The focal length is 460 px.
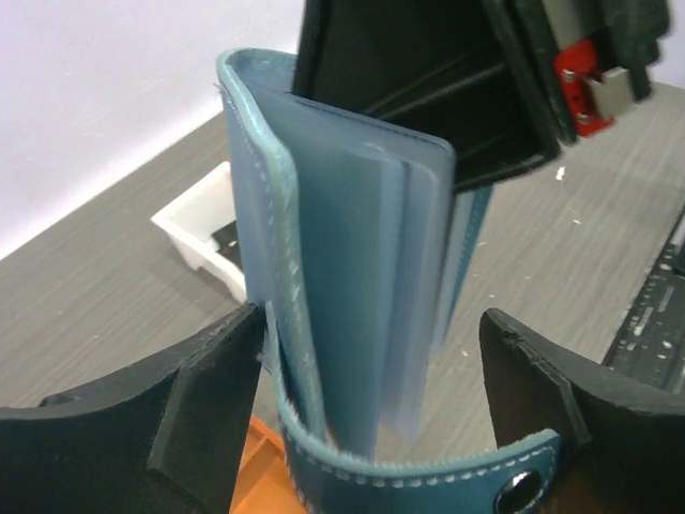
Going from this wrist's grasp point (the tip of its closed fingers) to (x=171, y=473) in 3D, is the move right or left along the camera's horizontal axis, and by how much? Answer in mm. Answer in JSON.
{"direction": "left", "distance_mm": 39}

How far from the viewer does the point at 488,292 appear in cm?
51.1

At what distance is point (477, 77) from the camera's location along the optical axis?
0.097 meters

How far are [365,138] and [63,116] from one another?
2.304 ft

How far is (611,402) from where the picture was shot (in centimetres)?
7.0

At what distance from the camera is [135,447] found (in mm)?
71

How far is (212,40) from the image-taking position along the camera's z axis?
782 mm

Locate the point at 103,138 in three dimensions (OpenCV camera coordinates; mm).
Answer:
(-356, -177, 718)

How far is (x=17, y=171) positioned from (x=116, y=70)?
0.194 meters

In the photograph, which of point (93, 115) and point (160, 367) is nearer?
point (160, 367)

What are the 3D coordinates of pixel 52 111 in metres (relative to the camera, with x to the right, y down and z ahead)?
(-0.391, -0.197, 0.654)

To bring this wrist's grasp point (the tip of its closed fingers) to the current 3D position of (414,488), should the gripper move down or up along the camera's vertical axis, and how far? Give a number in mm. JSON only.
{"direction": "down", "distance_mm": 21}

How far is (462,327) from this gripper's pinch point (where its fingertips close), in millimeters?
367

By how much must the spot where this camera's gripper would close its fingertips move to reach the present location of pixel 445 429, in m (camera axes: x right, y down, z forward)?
(0.089, 0.144, 0.278)

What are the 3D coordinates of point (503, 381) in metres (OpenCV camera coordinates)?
(0.042, 0.032, 0.116)

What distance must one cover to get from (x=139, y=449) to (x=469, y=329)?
0.450 metres

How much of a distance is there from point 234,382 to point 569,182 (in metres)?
0.598

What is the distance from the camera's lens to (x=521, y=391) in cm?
10.2

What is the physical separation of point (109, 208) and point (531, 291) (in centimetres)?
59.7

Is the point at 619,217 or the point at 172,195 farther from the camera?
the point at 172,195

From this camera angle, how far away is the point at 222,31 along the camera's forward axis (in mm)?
789

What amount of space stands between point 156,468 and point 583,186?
24.90 inches

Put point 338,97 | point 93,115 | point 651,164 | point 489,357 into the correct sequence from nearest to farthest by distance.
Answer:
point 338,97 → point 489,357 → point 651,164 → point 93,115

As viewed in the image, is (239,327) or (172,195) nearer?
(239,327)

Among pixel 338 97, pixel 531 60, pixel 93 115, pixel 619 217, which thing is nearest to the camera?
pixel 531 60

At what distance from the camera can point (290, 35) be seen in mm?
897

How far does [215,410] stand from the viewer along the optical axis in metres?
0.104
